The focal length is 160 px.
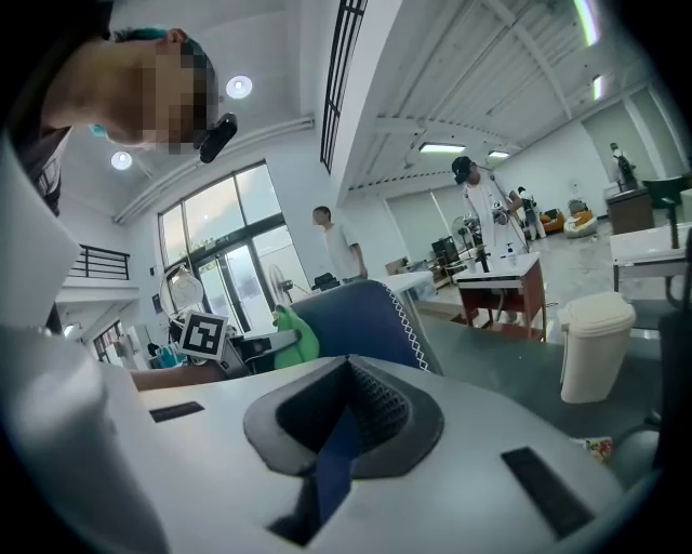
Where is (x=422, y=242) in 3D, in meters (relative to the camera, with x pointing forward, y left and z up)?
(3.938, -1.918, 0.867)

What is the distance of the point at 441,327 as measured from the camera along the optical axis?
1479 millimetres

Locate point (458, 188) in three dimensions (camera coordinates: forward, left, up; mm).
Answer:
(4317, -3601, 2838)

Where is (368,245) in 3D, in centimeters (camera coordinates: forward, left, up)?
(363.8, -47.2, 71.5)

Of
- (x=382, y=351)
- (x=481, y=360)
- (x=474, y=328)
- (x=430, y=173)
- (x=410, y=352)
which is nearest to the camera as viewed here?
(x=410, y=352)

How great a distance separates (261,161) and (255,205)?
1328 millimetres

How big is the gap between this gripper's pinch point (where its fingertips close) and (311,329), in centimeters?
22.1

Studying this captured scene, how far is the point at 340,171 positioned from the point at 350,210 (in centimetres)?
113.1

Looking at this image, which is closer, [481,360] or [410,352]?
[410,352]

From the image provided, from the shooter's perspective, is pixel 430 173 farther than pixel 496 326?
Yes

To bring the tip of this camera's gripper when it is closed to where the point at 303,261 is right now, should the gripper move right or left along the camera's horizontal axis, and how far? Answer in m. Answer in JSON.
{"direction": "left", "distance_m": 0.945}

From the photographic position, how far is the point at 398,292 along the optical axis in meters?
0.51

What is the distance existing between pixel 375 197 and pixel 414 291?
7.912 ft

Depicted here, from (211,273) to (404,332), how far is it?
4.50 m

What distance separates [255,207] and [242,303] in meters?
2.32

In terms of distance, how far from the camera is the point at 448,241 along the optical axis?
139.58 inches

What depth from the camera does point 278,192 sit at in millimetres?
3451

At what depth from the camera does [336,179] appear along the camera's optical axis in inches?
112.32

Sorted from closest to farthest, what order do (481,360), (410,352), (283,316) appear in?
(410,352), (283,316), (481,360)

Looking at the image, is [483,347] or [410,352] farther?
[483,347]

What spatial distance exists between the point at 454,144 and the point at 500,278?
294.3 cm

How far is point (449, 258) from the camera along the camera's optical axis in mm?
3487

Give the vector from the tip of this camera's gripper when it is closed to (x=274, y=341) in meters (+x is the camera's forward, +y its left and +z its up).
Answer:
(0.138, 0.112, -0.052)

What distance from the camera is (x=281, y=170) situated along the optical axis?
345.7 cm

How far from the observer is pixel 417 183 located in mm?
4037

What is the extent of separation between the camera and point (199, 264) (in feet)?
10.48

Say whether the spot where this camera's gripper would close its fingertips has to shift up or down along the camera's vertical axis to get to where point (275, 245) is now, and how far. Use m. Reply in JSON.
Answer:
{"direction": "up", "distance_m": 0.787}
